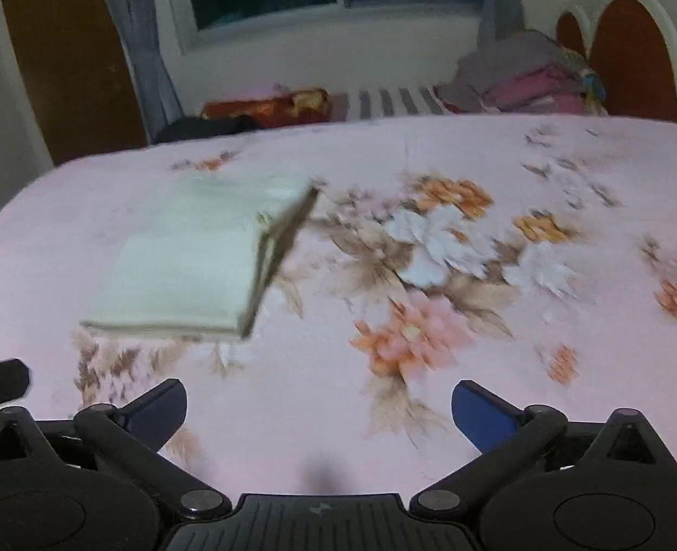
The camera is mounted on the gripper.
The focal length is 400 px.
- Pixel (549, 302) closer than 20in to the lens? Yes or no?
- yes
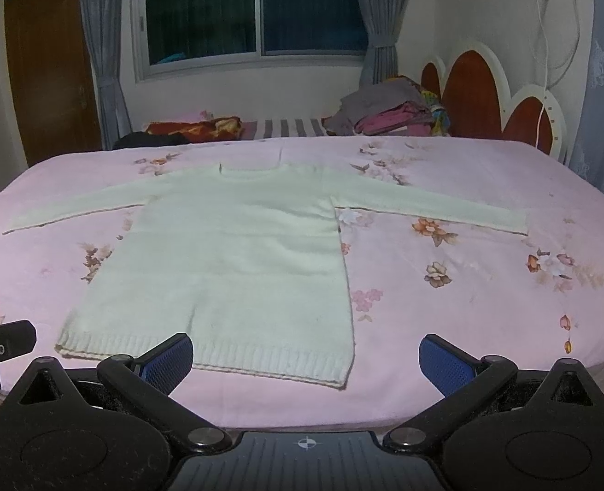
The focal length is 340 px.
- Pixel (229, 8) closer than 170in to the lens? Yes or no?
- yes
